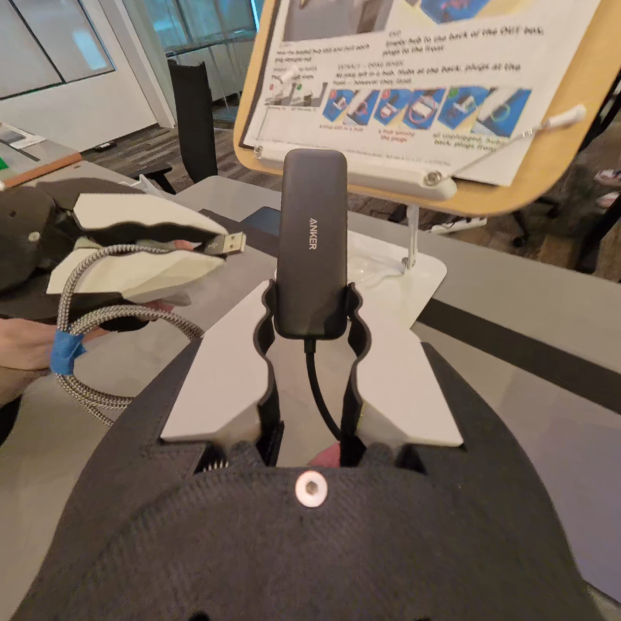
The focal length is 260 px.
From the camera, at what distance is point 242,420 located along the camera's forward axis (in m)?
0.067

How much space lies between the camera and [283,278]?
0.144 m

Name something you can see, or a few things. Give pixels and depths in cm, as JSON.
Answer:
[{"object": "desk", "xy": [504, 336], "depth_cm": 30.2}]

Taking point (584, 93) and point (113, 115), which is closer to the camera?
point (584, 93)

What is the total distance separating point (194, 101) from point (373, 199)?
141.1 centimetres

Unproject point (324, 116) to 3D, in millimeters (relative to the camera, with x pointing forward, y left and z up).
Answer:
(262, -14, 195)

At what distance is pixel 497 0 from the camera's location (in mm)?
188

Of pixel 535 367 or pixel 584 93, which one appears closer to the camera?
pixel 584 93

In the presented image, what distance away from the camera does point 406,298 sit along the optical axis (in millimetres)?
353

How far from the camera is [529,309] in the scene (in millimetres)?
321

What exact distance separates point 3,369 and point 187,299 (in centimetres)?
17.3

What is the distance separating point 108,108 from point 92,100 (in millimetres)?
183

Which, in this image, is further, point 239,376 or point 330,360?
point 330,360

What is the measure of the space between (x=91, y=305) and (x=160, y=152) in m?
4.508

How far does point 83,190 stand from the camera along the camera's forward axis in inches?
6.32

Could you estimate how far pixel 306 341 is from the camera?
5.56 inches

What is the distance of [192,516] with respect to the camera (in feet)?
0.151

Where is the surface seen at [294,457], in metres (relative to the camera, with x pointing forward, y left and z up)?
(0.250, 0.015, -0.141)
